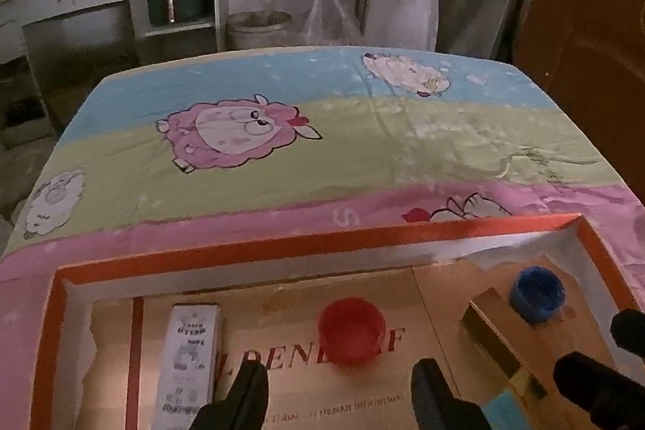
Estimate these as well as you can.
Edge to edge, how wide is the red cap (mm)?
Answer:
Around 31 mm.
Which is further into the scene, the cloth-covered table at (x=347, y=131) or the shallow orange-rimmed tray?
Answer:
The cloth-covered table.
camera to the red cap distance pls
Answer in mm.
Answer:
Around 176 mm.
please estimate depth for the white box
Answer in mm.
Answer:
Around 154 mm.
